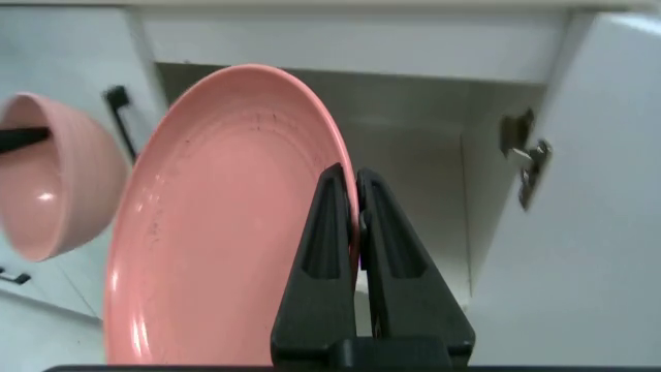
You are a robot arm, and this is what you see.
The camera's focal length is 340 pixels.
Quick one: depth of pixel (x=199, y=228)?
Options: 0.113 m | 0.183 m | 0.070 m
0.183 m
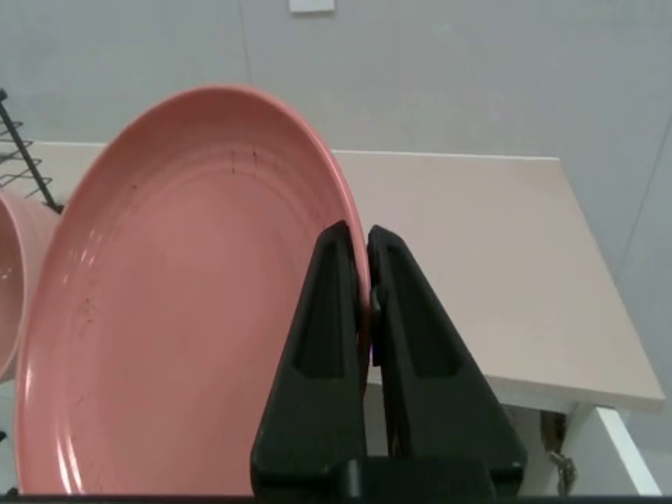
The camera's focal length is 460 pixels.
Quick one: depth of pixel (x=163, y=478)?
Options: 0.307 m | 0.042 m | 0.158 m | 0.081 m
0.158 m
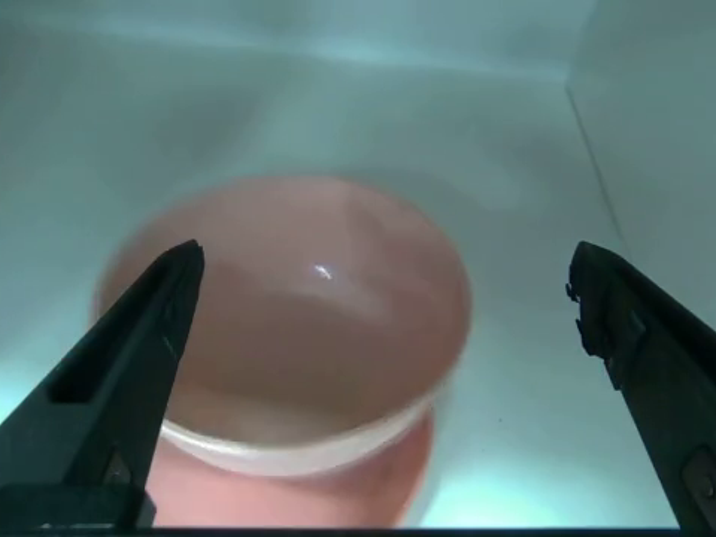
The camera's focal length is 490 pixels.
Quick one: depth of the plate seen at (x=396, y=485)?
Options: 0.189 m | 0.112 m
0.189 m
